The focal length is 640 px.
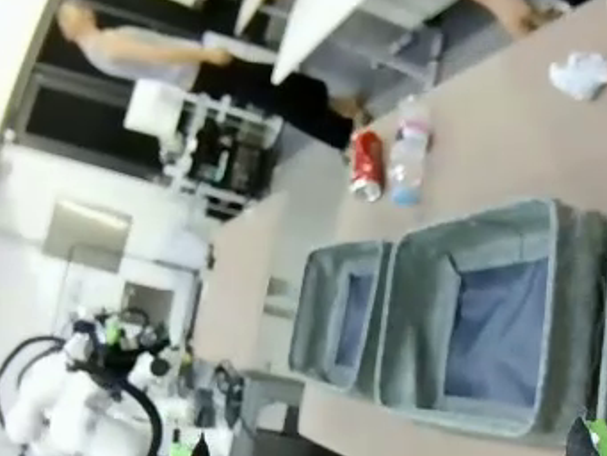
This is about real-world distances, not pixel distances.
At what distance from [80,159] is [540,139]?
20.754 feet

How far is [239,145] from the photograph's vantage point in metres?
5.601

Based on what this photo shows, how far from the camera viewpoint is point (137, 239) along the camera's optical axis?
642.1 centimetres

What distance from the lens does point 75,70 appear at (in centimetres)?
672.4

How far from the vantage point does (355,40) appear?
343.0 cm

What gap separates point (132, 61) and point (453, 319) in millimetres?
3033

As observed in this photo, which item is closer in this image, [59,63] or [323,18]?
[323,18]

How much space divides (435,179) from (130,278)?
18.700 feet

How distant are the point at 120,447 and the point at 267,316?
91.3cm

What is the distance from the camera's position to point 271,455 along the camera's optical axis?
6.600 feet

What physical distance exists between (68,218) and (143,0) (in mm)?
2354

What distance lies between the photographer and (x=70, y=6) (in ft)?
11.211

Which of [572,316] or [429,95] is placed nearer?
[572,316]

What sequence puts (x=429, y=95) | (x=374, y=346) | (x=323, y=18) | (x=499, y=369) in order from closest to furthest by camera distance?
1. (x=499, y=369)
2. (x=374, y=346)
3. (x=429, y=95)
4. (x=323, y=18)

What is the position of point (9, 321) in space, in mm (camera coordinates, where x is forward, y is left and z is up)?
(5756, 2808, -841)

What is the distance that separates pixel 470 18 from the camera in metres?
2.942

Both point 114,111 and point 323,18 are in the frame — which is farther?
point 114,111

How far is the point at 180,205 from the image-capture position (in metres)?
6.660

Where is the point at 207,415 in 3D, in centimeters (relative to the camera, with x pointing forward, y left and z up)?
(225.6, 35.1, -66.6)

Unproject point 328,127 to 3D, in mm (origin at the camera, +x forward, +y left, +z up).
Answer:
(3786, -140, 588)

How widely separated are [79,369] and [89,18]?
9.374 ft

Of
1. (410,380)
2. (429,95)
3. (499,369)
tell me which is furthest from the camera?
(429,95)

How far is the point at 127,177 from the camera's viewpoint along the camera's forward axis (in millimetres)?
6589
